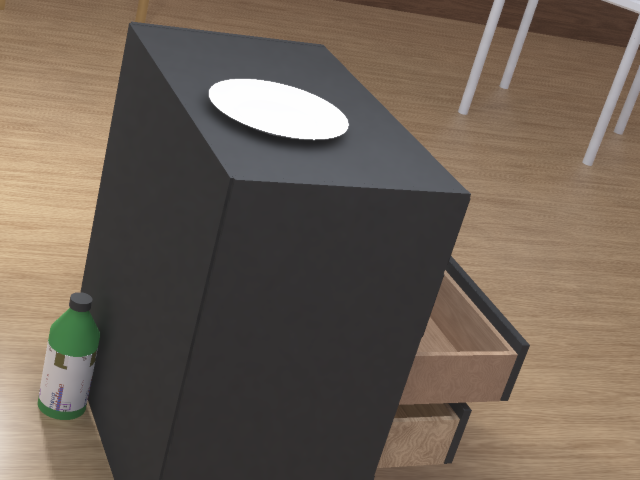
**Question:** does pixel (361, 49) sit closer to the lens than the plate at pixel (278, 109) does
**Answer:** no

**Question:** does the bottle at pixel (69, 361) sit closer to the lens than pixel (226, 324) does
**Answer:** no

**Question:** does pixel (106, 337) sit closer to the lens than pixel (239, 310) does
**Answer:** no

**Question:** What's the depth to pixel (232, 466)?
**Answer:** 1.39 m, roughly.

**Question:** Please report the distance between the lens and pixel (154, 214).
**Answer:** 1.41 m.

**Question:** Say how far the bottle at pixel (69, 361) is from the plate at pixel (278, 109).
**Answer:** I'd say 0.48 m.

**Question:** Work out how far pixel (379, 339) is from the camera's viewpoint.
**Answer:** It's about 1.37 m away.

